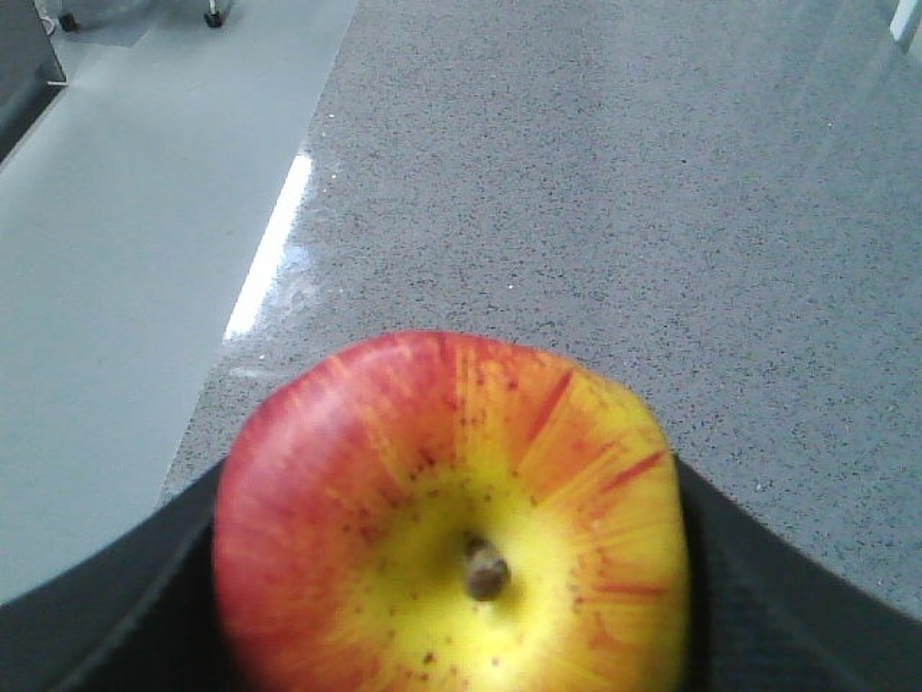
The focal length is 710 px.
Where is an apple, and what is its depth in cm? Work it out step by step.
Position in the image: (450, 512)
Opposite edges: (216, 511), (680, 511)
Size in the image = 680 − 216 = 464 px
Physical size ≈ 5.7 cm
Depth = focal length × physical size / size in the image = 710 × 5.7 / 464 = 8.7 cm
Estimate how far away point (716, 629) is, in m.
0.08
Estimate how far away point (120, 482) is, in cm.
138.0
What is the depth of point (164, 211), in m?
1.90
